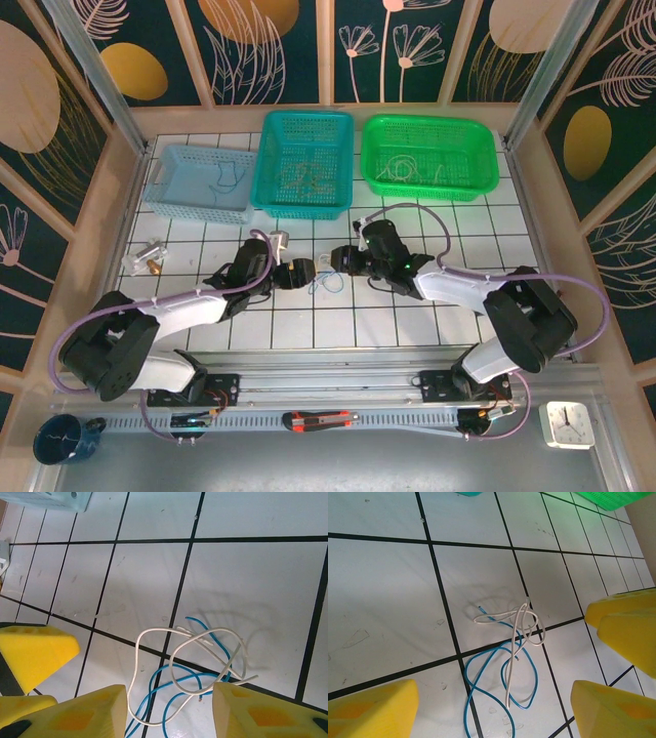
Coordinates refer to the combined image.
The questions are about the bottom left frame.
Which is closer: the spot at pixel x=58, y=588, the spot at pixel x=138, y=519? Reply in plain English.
Closer: the spot at pixel x=138, y=519
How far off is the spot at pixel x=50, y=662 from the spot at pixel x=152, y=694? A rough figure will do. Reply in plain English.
Best guess: 0.09 m.
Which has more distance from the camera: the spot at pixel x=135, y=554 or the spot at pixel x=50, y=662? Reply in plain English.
The spot at pixel x=135, y=554, it's more distant.
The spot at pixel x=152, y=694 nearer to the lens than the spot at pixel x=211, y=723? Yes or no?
no
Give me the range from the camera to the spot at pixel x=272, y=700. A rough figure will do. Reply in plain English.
Around 0.07 m.
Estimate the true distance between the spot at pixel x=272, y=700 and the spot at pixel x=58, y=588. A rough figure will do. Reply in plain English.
My estimate is 0.31 m.
